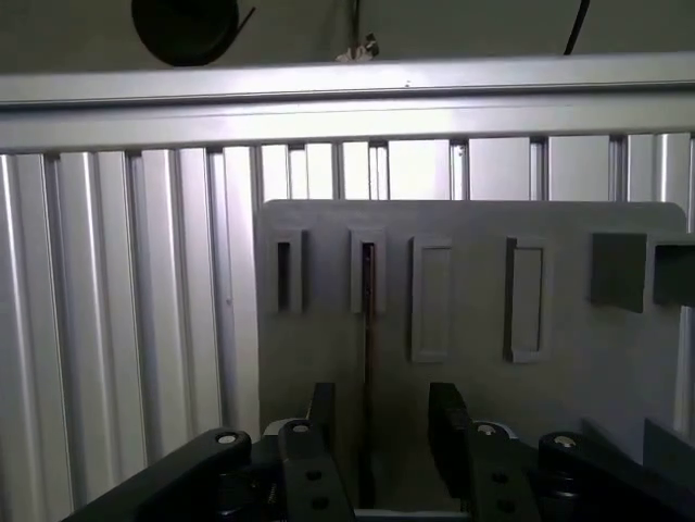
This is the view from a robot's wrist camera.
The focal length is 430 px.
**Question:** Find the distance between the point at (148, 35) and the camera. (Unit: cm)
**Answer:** 94.9

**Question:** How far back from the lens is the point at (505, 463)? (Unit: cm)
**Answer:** 8.9

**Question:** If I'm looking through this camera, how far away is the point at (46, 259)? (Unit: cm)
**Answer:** 21.1

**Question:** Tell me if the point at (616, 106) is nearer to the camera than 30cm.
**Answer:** Yep.

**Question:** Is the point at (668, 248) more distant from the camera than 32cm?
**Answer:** Nope.

